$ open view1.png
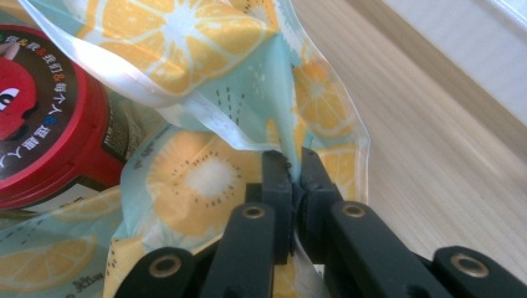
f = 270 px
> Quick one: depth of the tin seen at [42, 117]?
approximately 8.6 cm
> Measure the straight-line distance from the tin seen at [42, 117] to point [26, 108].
approximately 0.5 cm
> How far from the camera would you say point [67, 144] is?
approximately 8.8 cm
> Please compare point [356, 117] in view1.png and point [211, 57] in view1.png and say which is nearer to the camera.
point [211, 57] in view1.png
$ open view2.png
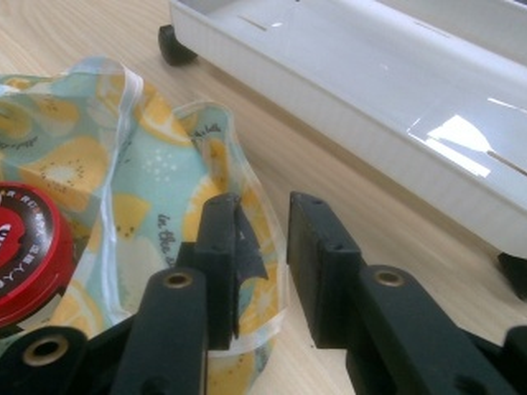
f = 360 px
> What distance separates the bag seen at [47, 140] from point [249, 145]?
approximately 15.5 cm
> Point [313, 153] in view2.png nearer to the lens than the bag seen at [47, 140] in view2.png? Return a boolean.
false
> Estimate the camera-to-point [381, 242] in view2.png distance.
approximately 25.3 cm
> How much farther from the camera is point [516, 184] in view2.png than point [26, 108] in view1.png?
16.2 cm
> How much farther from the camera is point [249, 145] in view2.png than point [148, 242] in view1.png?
21.0 cm
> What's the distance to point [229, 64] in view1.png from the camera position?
approximately 9.4 cm
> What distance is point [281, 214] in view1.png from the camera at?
approximately 7.6 cm
